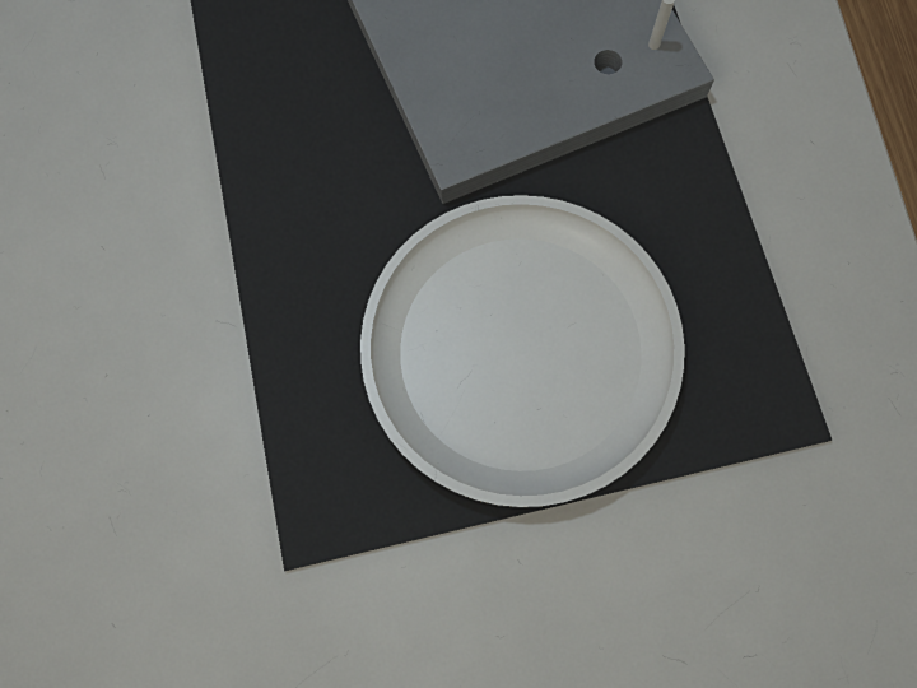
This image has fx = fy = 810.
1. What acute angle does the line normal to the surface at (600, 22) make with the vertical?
0°
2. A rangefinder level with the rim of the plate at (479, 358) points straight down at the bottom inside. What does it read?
1.1 cm
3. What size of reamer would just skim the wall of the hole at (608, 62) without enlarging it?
1.3 cm
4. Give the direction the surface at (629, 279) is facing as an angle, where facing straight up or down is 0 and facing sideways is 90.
32°
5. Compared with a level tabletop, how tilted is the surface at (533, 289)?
0°
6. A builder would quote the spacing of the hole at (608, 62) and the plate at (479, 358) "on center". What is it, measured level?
13.7 cm
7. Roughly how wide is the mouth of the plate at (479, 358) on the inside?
12.3 cm
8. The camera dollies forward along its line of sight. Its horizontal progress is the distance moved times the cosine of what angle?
74°
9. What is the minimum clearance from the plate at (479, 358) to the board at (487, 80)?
1.1 cm
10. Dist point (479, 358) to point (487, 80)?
12.6 cm
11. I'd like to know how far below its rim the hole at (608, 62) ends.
1.2 cm
